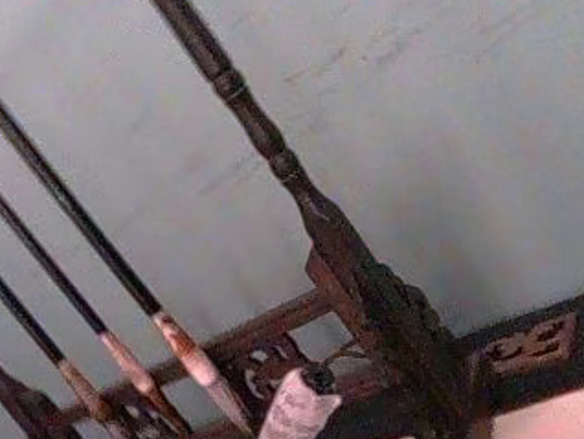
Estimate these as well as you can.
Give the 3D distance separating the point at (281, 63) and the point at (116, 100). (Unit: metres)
0.117
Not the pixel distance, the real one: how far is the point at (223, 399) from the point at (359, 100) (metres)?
0.176
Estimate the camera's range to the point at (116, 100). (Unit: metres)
0.457
